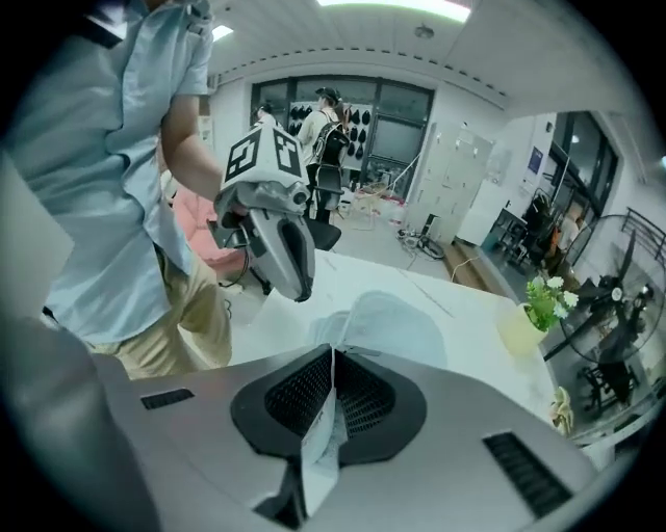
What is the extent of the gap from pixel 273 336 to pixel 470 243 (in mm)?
3158

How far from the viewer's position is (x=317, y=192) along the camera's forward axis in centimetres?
116.4

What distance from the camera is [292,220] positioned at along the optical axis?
0.191m

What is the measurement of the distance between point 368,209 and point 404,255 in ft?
3.471

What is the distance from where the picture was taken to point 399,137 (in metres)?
2.171

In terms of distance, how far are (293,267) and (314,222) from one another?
1.158m

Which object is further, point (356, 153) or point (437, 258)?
point (356, 153)

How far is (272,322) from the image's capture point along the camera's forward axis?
0.219 meters

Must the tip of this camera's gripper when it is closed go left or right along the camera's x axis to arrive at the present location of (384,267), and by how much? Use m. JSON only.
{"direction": "right", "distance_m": 0.128}

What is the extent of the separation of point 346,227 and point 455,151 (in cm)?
195.4

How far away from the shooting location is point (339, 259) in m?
0.365

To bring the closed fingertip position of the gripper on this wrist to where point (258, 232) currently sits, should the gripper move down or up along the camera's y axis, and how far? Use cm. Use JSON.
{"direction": "up", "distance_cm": 8.8}

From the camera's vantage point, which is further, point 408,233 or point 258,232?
point 408,233

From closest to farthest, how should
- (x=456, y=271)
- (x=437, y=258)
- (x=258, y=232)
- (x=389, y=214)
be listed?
(x=258, y=232), (x=456, y=271), (x=437, y=258), (x=389, y=214)

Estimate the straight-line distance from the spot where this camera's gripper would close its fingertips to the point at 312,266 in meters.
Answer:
0.104

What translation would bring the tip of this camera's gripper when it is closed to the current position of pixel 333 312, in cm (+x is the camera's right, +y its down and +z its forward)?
(0.6, 1.8, 14.3)

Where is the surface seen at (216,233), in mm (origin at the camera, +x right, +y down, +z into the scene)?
(-155, -47, 178)

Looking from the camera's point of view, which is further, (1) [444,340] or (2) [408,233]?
(2) [408,233]

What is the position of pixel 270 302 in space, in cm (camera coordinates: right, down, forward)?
(-10.5, 5.6, 24.5)

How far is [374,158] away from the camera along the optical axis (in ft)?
8.160

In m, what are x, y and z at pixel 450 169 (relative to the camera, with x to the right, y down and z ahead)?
(1.632, -1.397, 1.699)

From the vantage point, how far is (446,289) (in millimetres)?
339

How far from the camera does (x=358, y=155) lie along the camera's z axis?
254.0 centimetres

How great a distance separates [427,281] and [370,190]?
104.64 inches

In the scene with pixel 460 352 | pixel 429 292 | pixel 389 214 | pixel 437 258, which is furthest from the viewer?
pixel 389 214

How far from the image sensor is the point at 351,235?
2166mm

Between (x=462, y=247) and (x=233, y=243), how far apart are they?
2.889 metres
